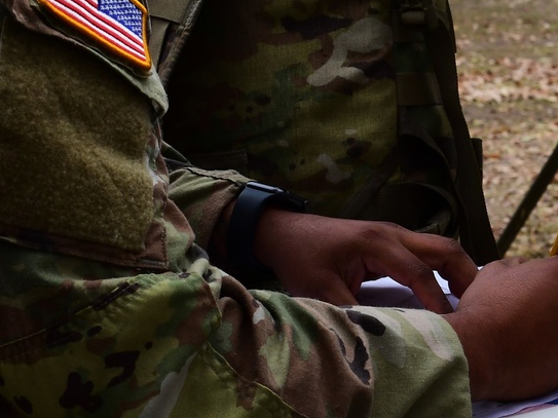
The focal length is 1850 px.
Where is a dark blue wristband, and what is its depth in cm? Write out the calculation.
Position in the image: (250, 226)
Endpoints: (235, 275), (270, 185)
Apparent span = √((270 − 235)² + (275 − 185)²) = 97 px
Real span ≈ 7.1 cm
Distance from the camera = focal length × real span ÷ apparent span = 1850 × 7.1 ÷ 97 = 135.4 cm
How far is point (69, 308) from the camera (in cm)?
98.1
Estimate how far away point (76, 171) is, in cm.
98.5
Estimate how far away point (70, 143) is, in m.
0.985
